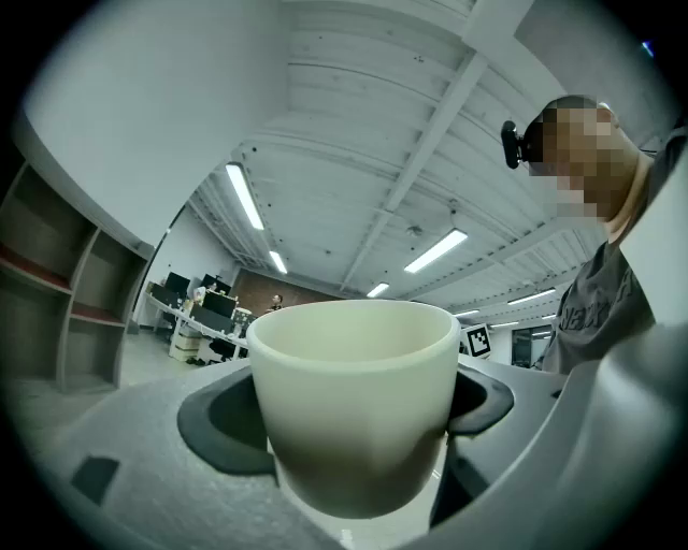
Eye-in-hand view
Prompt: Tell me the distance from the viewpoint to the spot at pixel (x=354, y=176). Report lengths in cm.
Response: 175.2 cm

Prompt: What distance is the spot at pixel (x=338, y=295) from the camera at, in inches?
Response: 215.8 in

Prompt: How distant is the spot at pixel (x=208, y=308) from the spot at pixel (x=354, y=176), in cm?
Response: 299.0 cm

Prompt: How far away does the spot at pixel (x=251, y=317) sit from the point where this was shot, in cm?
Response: 241.1 cm

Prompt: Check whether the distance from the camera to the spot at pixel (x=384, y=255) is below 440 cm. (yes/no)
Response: yes

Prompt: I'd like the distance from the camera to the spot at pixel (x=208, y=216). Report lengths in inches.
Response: 117.2 in

